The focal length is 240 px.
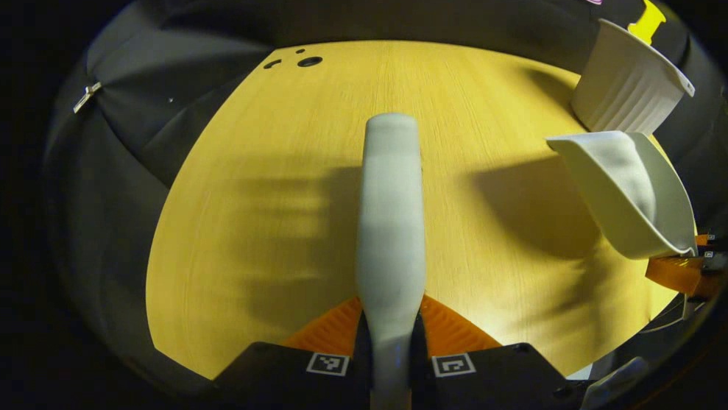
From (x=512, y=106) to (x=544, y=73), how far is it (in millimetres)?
266

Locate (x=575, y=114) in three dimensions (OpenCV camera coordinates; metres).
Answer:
(0.393, -0.187, 0.274)

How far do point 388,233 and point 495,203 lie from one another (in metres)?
0.16

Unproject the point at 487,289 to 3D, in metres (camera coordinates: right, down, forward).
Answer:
(0.107, 0.088, 0.177)

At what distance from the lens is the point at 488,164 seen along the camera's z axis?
24.0 centimetres

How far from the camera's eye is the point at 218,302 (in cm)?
19.1

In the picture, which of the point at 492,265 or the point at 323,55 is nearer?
the point at 492,265

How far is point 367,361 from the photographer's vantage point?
0.08m

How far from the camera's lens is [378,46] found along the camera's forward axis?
0.43 metres

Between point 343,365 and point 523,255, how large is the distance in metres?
0.20

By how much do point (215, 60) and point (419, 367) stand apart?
2.431 ft

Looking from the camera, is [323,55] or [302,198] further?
[323,55]

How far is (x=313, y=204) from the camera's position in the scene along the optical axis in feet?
0.77

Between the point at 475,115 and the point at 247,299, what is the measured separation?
0.37m

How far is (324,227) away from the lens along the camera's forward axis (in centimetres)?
22.2

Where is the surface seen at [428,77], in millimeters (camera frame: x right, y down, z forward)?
(106, -247, 337)

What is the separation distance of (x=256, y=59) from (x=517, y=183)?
69.7cm

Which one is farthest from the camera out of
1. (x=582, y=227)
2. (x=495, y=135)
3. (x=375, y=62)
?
(x=375, y=62)

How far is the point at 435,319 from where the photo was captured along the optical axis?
4.24 inches

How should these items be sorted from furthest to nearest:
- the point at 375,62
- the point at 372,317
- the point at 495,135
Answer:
1. the point at 375,62
2. the point at 495,135
3. the point at 372,317

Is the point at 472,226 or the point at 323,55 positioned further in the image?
the point at 323,55

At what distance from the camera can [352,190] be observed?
23.9cm

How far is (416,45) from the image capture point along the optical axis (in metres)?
0.42
